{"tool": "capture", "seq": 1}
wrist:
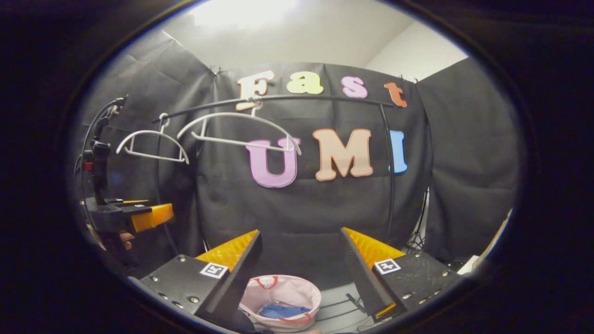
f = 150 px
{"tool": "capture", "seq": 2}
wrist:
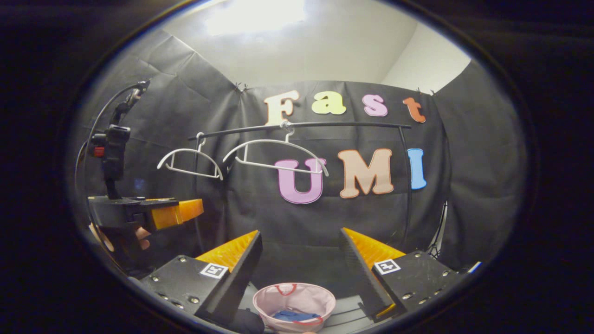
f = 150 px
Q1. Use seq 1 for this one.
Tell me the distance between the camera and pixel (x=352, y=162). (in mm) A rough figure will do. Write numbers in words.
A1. Eight hundred seventeen millimetres.

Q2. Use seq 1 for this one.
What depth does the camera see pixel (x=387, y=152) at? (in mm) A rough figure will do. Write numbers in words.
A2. Eight hundred twenty-five millimetres.

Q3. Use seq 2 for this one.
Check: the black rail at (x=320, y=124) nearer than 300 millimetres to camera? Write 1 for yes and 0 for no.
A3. 0

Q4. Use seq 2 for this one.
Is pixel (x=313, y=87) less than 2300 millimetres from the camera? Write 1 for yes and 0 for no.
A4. 1

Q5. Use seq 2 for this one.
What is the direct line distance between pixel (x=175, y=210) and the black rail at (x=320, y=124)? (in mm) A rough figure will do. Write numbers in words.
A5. Five hundred forty millimetres.

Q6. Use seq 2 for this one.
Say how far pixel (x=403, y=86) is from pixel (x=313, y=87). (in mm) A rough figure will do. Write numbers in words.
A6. One thousand one hundred eighty-two millimetres.

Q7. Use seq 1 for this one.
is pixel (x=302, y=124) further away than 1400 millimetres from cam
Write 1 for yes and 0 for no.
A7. 0

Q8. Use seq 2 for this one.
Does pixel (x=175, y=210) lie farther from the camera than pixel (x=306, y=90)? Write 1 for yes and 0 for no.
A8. 0

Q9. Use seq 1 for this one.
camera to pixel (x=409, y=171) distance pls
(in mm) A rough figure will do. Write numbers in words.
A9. Eight hundred thirty-three millimetres.

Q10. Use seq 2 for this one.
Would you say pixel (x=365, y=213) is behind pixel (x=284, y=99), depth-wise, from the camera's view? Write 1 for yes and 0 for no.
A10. 0

